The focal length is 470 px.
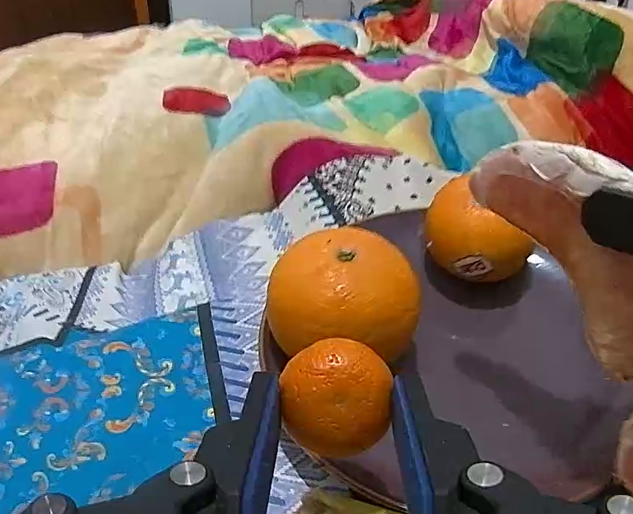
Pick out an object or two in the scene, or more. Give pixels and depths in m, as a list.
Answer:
- plate [527, 356]: 0.209 m
- small orange [335, 396]: 0.116 m

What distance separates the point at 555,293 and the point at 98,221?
374 millimetres

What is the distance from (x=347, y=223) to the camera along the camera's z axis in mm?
349

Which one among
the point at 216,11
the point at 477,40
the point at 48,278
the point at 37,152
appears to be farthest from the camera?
the point at 216,11

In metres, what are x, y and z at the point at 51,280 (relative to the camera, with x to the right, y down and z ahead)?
(-0.217, 0.018, 0.338)

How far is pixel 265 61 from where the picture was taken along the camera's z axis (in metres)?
0.775

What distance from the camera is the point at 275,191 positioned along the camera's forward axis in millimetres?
394

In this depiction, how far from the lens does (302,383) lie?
0.120 metres

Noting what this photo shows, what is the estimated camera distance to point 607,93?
524mm

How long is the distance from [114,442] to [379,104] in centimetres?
45.6

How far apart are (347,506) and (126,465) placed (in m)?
0.103

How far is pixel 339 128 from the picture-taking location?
481 mm

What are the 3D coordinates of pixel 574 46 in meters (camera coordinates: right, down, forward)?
(0.377, -0.315, 0.563)

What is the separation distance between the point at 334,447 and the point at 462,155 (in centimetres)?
44.7

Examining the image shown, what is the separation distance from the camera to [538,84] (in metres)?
0.560

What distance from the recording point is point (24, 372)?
0.213 m

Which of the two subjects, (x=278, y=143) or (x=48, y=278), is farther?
(x=278, y=143)
